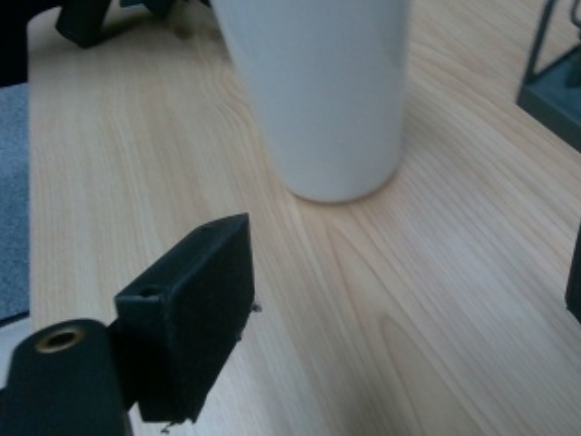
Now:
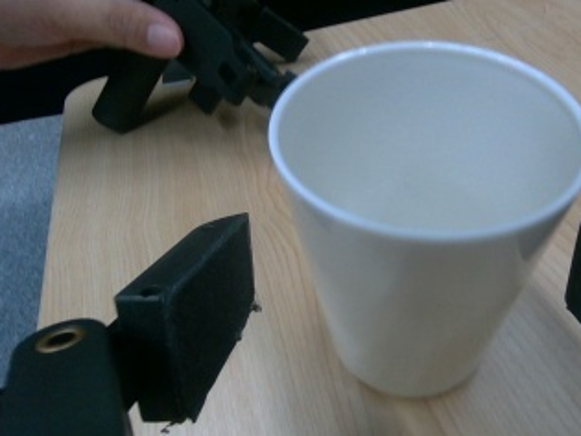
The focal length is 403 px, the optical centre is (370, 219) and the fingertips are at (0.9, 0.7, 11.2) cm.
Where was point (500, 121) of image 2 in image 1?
out of view
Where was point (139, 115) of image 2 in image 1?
[99, 31]
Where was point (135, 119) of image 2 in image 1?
[96, 33]
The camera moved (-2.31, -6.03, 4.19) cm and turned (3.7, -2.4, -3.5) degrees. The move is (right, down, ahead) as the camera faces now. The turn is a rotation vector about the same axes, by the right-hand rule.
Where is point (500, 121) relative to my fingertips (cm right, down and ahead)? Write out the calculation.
Match in image 1: out of view, so can't triangulate
Depth by eye ≈ 11.6 cm
Right of the camera = (x - centre x) × depth / focal length = (500 - 370) × 11.6 / 403 = 3.7 cm
Down from the camera = (y - centre y) × depth / focal length = (121 - 219) × 11.6 / 403 = -2.8 cm
From the fingertips = (right, down, depth) - fingertips = (3.7, -2.8, 11.6) - (0.9, 0.7, 11.2) = (2.8, -3.5, 0.4) cm
Between the fingers? no
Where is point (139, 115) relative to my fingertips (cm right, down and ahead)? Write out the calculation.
Match in image 1: (99, 31)
Lens distortion: small
With the camera's turn undone = (99, 31) rotated by (-3.7, 2.4, 3.5) degrees = (140, 51)
Parallax in y = 51 - 115 = -64 px
Pixels from centre = 51 - 219 = -168 px
Depth = (focal length × move down - pixels from centre × move ahead) / parallax = (403 × (-6.03) - (-168) × 4.19) / (-64) = (-2430.09 - (-703.92)) / (-64) = -1726.17 / (-64) = 27.0 cm
Right of the camera = (x - centre x) × depth / focal length = (139 - 370) × 27.0 / 403 = -15.5 cm
Down from the camera = (y - centre y) × depth / focal length = (115 - 219) × 27.0 / 403 = -7.0 cm
From the fingertips = (right, down, depth) - fingertips = (-15.5, -7.0, 27.0) - (0.9, 0.7, 11.2) = (-16.4, -7.7, 15.8) cm
Between the fingers? no
